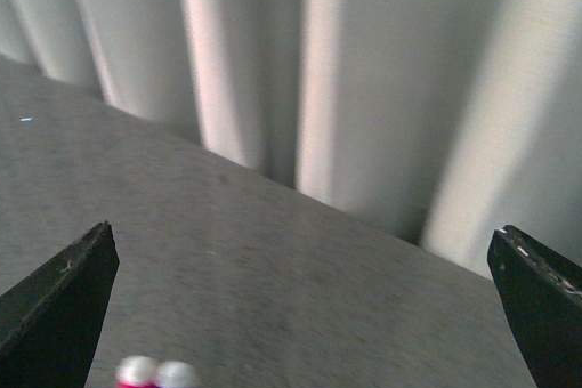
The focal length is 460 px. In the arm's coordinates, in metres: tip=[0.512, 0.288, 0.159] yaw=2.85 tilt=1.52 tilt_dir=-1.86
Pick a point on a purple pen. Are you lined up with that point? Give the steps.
Purple pen: at (177, 381)
Spot straight below the gripper: below the image
Error right in the image ~ -0.046 m
Error up in the image ~ 0.029 m
Image right, in the arm's axes = (cos(yaw), sin(yaw)) = (cos(2.85), sin(2.85)) = (-0.958, 0.287)
Image up, in the arm's axes = (-sin(yaw), cos(yaw)) = (-0.287, -0.958)
Move = error right * image right + error up * image up = -0.046 * (-0.958, 0.287) + 0.029 * (-0.287, -0.958) = (0.036, -0.041) m
Goal = tip + move = (0.512, 0.288) + (0.036, -0.041) = (0.548, 0.247) m
Length of the move = sqrt(0.036**2 + (-0.041)**2) = 0.055 m
Lined up (within 0.02 m)? 0.055 >= 0.02, so no
